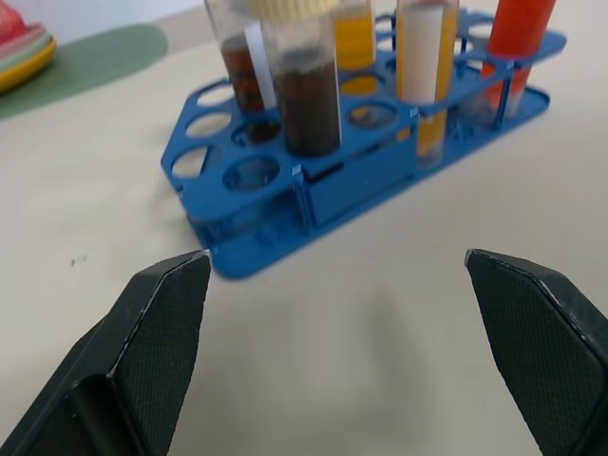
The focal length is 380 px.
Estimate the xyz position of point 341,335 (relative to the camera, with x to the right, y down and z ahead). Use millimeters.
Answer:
(16, 45, 158)

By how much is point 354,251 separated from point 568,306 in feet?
0.423

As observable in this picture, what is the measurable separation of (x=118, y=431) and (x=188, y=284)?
0.033 metres

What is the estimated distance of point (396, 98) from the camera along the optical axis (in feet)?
0.667

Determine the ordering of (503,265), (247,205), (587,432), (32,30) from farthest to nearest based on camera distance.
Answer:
1. (32,30)
2. (247,205)
3. (503,265)
4. (587,432)

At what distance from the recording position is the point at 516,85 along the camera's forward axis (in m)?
0.222

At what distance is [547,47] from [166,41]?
43.4 cm

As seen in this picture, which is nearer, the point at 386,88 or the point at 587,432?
the point at 587,432

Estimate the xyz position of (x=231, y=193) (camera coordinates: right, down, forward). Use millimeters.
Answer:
(-33, -17, 175)

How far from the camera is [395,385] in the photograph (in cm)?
13.8

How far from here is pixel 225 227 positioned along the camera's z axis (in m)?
0.212

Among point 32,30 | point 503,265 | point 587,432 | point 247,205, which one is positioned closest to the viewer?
point 587,432

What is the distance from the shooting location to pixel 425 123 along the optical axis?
0.204m

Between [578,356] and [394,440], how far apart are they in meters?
0.081

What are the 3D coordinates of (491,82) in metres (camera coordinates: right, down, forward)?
(0.102, -0.080, 0.204)

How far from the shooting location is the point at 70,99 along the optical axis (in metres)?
0.403

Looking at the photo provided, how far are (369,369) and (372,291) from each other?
38mm

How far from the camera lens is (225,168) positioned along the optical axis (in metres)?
0.188

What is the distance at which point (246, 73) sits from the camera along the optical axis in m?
0.204

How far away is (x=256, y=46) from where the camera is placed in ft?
0.639

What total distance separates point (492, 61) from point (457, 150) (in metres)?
0.053

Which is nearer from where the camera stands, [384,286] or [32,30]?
[384,286]

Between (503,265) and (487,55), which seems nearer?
(503,265)
